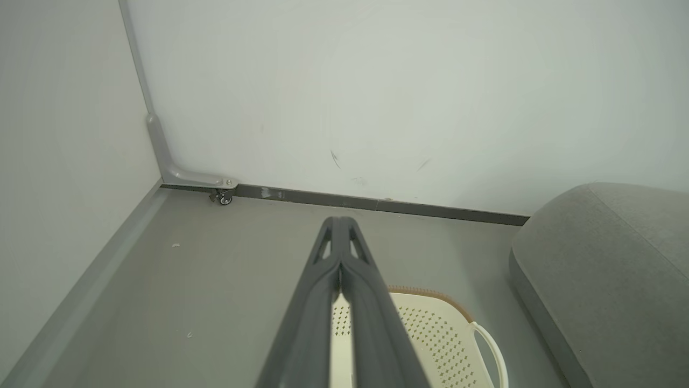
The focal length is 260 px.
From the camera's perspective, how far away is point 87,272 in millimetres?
519

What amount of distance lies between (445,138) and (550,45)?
12.29 inches

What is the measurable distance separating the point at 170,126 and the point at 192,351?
1.933 ft

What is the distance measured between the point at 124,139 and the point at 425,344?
82.2cm

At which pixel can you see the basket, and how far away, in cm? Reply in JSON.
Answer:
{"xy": [431, 329], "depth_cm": 51.9}

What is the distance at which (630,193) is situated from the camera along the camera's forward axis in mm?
487

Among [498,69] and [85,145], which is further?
[498,69]

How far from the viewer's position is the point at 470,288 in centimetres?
71.1

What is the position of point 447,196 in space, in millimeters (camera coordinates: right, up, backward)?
(345, 35, -870)

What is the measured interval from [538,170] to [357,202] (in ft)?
1.914

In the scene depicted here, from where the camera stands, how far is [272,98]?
673mm

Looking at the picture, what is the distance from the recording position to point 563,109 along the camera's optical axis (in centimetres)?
67.7

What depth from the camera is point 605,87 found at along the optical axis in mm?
634

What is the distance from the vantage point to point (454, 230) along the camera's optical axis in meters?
0.879

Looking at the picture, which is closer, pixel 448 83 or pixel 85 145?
pixel 85 145

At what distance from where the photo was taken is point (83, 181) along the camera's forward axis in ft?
1.586

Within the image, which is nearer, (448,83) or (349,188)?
(448,83)

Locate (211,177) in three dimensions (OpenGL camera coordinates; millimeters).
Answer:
(-409, 90, -786)
